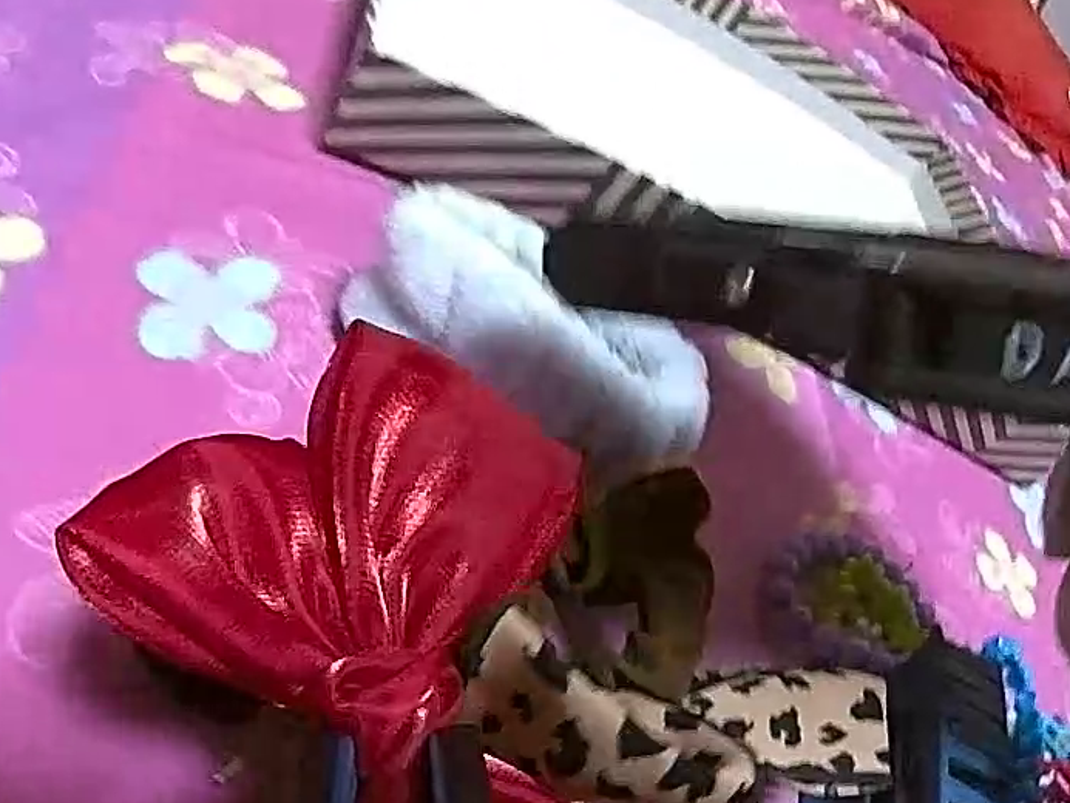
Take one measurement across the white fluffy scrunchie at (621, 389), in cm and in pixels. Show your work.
True span: about 8.0 cm
Edges: (387, 242), (703, 431)
Span in pixels = sqrt((703 - 387)^2 + (431 - 242)^2) = 368 px
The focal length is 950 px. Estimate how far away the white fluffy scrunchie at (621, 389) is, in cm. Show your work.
Depth = focal length * true span / span in pixels = 950 * 8.0 / 368 = 20.7 cm
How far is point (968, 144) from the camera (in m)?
0.618
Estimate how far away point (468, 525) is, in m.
0.134
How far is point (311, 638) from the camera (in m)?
0.121
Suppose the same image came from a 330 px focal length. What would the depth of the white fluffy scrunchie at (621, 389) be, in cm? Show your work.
Depth = focal length * true span / span in pixels = 330 * 8.0 / 368 = 7.2 cm
